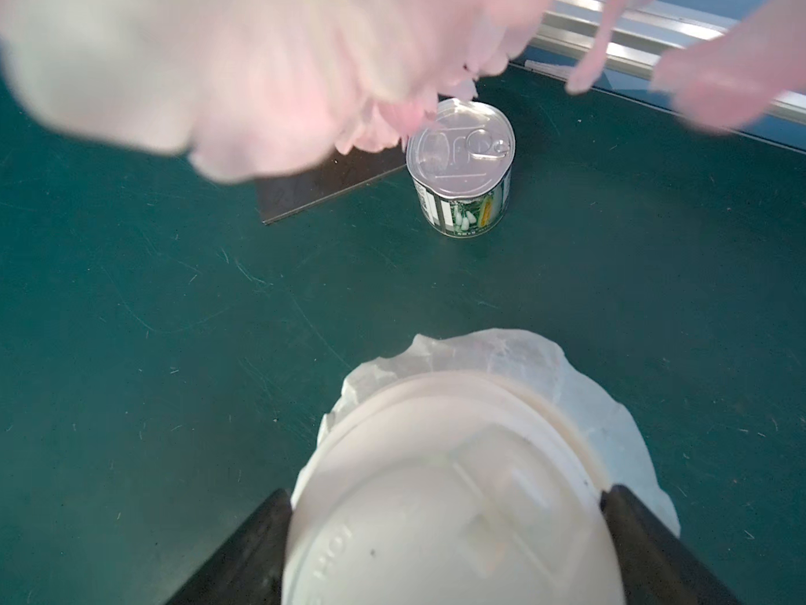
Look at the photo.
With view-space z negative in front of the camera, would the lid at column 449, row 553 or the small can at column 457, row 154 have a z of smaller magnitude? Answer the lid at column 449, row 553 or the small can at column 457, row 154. the lid
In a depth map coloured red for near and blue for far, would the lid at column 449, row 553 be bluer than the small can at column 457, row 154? no
